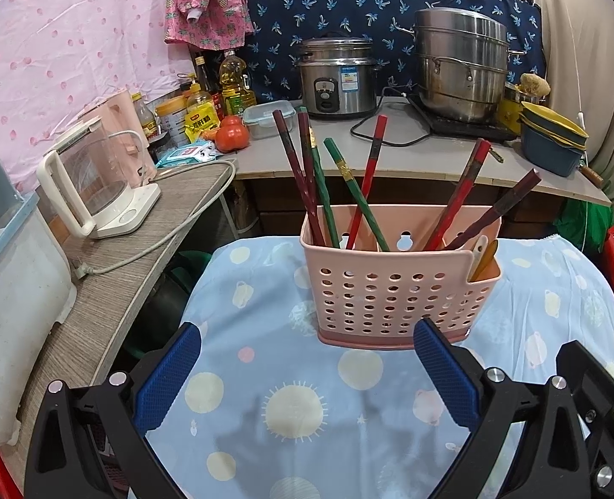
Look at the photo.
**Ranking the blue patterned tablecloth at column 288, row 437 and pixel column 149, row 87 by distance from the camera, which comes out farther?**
pixel column 149, row 87

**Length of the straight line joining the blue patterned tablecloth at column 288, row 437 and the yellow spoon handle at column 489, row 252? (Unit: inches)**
about 10.8 inches

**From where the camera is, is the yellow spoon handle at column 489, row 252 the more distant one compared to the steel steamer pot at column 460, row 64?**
no

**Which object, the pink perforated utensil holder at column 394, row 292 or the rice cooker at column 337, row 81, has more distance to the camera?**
the rice cooker

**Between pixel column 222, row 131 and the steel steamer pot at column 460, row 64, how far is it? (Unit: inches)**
about 25.3 inches

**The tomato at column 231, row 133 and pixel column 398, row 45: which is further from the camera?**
pixel column 398, row 45

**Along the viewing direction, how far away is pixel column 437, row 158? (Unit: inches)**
about 20.0 inches

